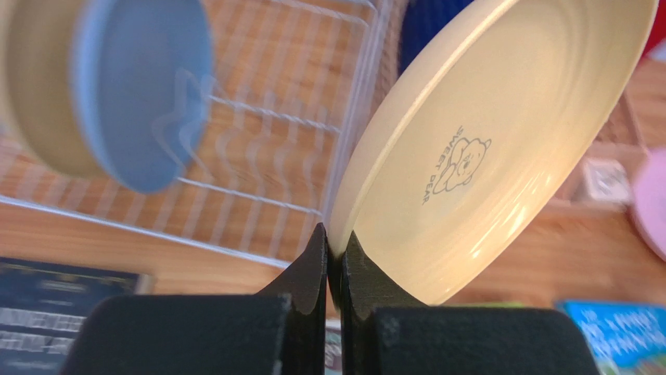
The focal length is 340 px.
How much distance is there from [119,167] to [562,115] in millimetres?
315

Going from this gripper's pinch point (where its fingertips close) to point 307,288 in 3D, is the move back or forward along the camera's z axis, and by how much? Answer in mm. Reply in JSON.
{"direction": "back", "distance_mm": 70}

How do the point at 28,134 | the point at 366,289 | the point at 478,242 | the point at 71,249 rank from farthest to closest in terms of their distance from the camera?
the point at 71,249, the point at 28,134, the point at 478,242, the point at 366,289

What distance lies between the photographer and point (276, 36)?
48.3 centimetres

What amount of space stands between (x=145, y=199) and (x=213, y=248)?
9.5 cm

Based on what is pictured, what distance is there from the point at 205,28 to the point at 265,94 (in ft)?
0.359

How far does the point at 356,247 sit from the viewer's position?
11.2 centimetres

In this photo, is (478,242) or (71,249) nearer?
(478,242)

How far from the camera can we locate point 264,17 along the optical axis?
49.0 centimetres

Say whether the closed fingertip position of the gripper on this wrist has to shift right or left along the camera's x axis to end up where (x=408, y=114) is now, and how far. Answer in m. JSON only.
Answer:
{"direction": "right", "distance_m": 0.020}

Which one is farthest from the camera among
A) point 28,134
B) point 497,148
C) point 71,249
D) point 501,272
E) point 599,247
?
point 599,247

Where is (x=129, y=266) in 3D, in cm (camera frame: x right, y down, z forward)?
(-21.8, 7.9, 35.1)

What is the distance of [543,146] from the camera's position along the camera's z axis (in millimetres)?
201

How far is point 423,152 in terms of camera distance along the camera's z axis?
15.3 cm

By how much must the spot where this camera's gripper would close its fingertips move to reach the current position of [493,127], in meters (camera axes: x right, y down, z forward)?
(0.081, -0.051, 0.025)

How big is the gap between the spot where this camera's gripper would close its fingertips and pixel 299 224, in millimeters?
251

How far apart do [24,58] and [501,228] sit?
1.152 feet

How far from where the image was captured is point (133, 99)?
28.0 centimetres

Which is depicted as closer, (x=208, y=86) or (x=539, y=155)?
(x=539, y=155)

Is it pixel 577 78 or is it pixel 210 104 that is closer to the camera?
pixel 577 78

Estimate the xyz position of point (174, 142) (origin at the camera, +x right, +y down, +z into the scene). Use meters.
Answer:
(-0.173, -0.051, 0.356)

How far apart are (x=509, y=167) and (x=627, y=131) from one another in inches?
14.03

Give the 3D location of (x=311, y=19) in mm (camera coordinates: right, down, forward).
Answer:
(-39, -257, 504)

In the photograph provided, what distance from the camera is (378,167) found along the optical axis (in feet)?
0.321

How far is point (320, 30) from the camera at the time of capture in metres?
0.499

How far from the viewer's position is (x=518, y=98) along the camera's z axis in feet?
0.553

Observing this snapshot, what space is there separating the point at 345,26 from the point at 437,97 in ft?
1.411
